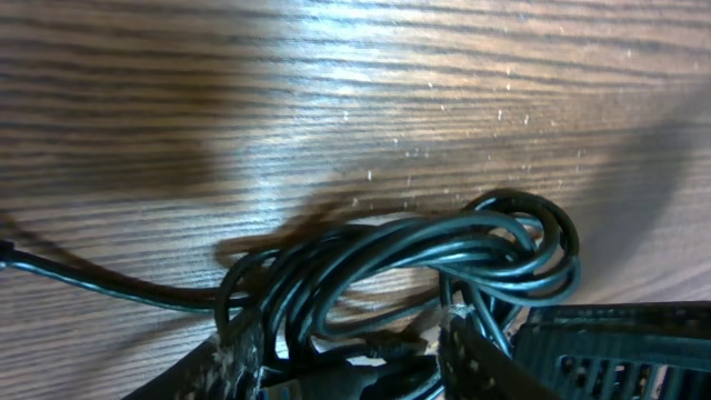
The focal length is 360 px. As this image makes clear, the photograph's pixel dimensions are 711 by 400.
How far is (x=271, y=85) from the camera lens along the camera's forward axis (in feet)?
0.342

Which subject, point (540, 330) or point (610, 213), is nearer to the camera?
point (540, 330)

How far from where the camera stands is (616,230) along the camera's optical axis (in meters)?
0.182

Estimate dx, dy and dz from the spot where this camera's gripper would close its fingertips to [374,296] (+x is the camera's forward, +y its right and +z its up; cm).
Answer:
(5.4, 0.9, -0.6)

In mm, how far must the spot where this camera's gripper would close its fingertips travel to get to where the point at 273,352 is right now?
36

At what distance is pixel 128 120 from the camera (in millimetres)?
97

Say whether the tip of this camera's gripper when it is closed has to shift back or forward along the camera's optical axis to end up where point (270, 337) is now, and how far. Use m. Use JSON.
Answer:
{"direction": "forward", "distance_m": 0.020}

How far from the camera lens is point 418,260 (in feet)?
0.395

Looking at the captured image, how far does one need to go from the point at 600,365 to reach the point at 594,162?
3.34 inches

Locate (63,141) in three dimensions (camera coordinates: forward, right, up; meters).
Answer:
(0.094, -0.077, 0.016)

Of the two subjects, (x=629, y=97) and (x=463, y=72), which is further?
(x=629, y=97)

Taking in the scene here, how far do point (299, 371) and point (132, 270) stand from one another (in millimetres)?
62

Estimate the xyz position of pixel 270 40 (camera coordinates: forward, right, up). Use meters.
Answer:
(0.099, -0.024, 0.044)

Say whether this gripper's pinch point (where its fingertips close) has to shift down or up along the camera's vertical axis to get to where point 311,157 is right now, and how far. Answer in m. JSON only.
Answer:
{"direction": "up", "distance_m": 0.048}

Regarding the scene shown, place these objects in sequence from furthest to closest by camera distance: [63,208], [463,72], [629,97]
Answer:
1. [629,97]
2. [463,72]
3. [63,208]

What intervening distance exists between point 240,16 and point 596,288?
21.6 centimetres

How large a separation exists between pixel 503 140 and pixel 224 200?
10.3 centimetres

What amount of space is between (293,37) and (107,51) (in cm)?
4.7

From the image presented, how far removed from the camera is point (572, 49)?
5.13 inches

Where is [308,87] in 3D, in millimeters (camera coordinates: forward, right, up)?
(108, -14, 34)

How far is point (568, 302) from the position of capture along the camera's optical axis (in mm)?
194

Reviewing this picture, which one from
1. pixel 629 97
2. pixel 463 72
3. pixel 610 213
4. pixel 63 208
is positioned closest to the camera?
pixel 63 208

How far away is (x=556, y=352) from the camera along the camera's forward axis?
0.406 ft

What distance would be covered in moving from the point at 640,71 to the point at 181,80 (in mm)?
170

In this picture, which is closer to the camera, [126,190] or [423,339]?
[126,190]

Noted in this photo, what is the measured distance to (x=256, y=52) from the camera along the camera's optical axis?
0.100m

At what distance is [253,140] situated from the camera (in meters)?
0.109
